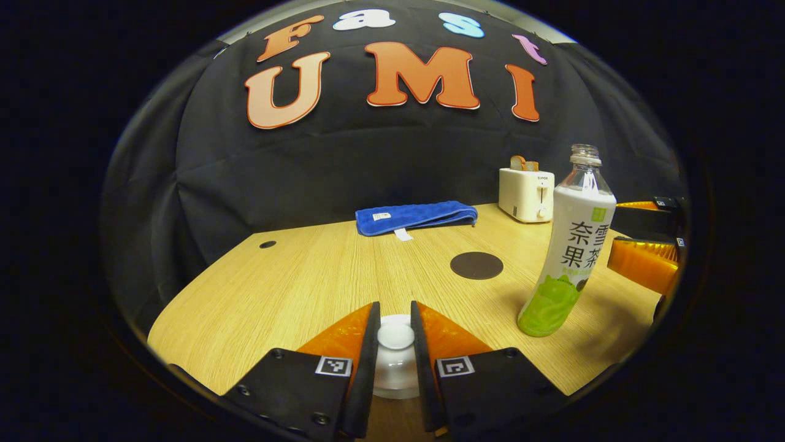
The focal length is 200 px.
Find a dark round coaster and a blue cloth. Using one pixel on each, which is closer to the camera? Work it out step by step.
Dark round coaster: pixel (475, 264), depth: about 32.7 cm
Blue cloth: pixel (415, 215), depth: about 57.8 cm
Compare the depths: 32.7 < 57.8
Closer to the camera: dark round coaster
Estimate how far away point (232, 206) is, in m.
0.519
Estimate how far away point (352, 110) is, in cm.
48.7
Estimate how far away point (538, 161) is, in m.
0.582
